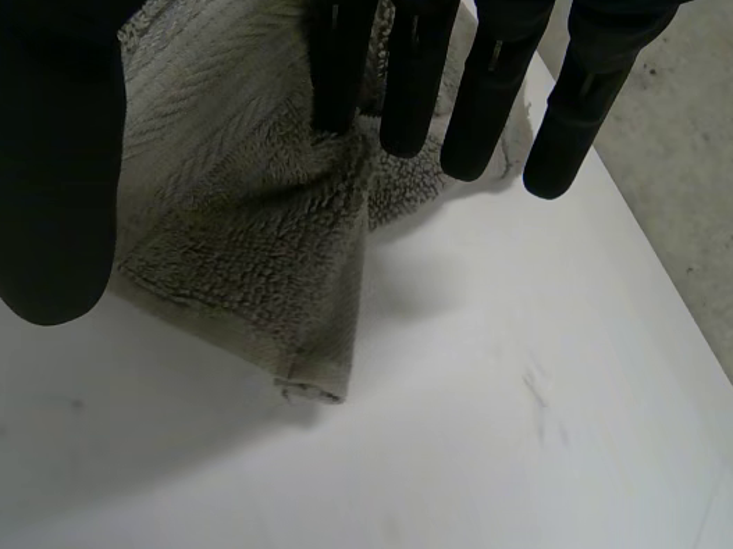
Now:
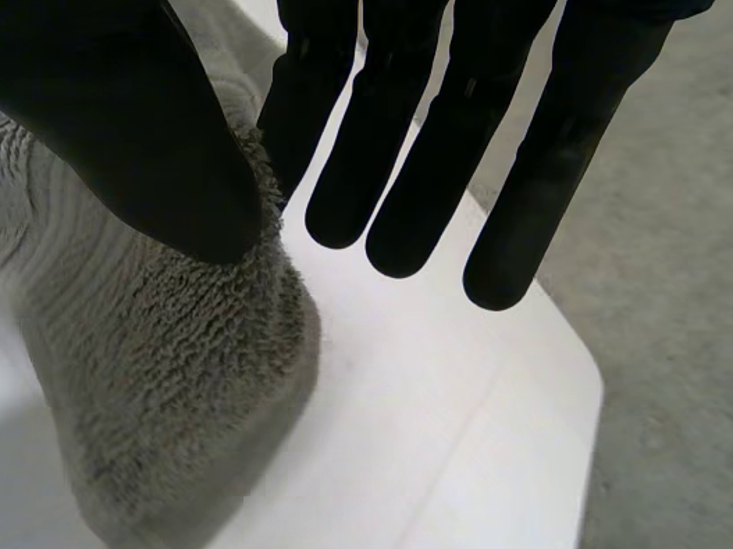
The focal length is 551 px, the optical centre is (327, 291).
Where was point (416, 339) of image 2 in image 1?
[629, 424]
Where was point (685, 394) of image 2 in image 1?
out of view
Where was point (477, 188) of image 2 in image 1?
[674, 263]
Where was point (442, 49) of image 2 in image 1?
[663, 96]
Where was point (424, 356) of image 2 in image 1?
[639, 449]
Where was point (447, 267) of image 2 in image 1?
[651, 343]
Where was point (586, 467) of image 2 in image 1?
out of view
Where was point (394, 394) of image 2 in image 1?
[610, 491]
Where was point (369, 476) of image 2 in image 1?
out of view
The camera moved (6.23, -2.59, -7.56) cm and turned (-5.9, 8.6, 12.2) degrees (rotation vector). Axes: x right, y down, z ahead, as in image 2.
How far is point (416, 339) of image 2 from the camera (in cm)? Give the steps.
Match in image 1: (629, 424)
Lens distortion: small
Without the rotation = (629, 424) rotated by (5.9, -8.6, -12.2) degrees = (540, 306)
Disparity in x = 540 − 416 = 124 px
Pixels from centre = 540 − 327 = 213 px
Depth = (focal length × move right − pixels from centre × move ahead) ÷ disparity = (551 × 6.23 − 213 × (-7.56)) ÷ 124 = (3432.73 − (-1610.28)) ÷ 124 = 5043.01 ÷ 124 = 40.7 cm
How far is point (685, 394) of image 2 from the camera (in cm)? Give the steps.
Match in image 1: out of view, so can't triangulate
Estimated depth ≈ 60.7 cm
